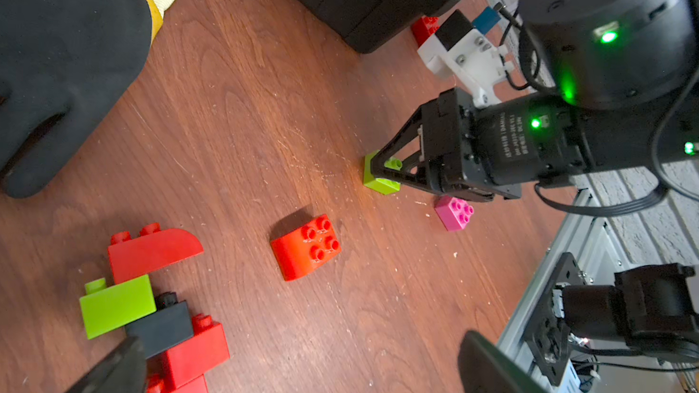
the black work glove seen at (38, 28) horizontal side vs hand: left
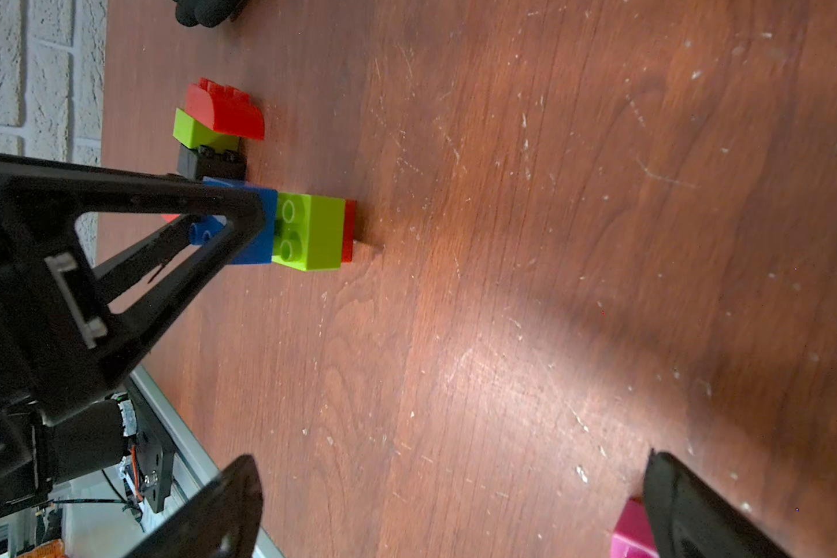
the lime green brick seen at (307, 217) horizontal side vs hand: left
